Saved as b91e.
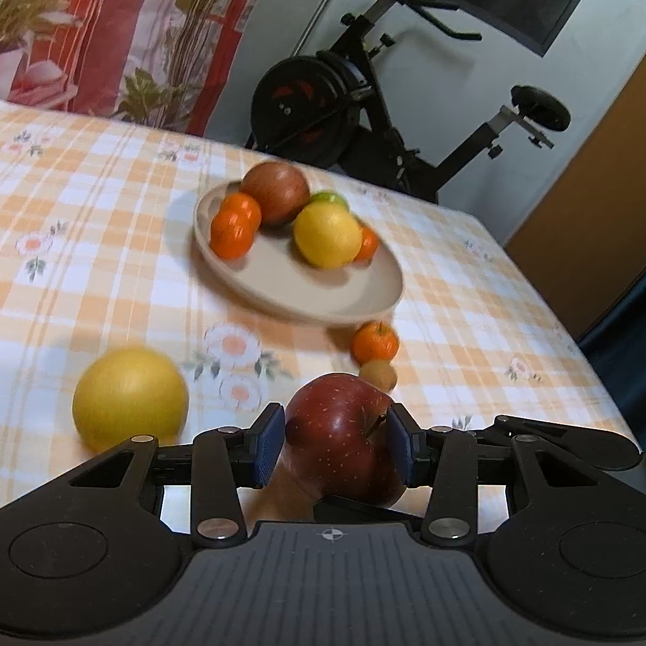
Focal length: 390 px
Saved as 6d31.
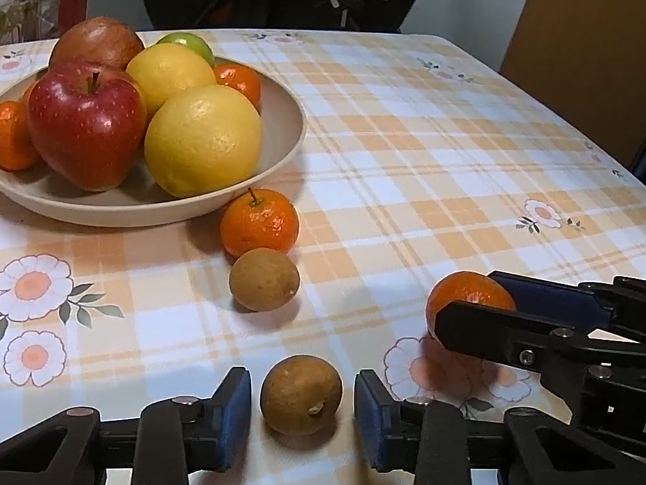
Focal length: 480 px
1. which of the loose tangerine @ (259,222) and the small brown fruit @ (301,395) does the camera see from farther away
loose tangerine
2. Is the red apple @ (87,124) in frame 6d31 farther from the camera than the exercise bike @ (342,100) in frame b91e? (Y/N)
N.
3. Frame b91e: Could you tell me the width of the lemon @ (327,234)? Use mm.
57
